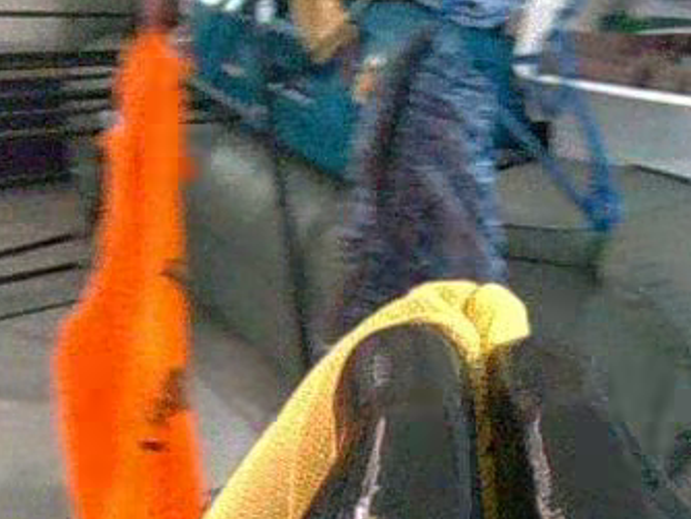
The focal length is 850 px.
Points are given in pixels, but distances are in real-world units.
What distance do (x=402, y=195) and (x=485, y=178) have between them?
0.249 ft

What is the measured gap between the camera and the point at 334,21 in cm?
118.6

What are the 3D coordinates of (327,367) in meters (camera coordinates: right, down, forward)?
(-0.002, 0.014, 0.109)

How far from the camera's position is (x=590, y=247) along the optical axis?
3.059 ft

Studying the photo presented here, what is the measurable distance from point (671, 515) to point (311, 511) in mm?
29

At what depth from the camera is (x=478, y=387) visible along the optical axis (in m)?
0.093

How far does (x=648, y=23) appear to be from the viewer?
46.08 inches

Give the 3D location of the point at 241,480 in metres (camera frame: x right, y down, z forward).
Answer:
(-0.014, 0.029, 0.109)

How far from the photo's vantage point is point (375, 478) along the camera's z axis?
6.6 centimetres

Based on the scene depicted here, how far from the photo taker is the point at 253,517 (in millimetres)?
100

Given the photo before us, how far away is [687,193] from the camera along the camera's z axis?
1.022 m

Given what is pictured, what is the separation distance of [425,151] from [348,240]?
0.371ft

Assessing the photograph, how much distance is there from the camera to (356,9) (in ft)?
3.859

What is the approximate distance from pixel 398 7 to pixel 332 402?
1.131 metres

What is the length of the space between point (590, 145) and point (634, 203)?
12.7 centimetres

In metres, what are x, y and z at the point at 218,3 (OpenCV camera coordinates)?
(-0.194, -0.394, 1.348)

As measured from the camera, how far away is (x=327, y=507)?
67mm
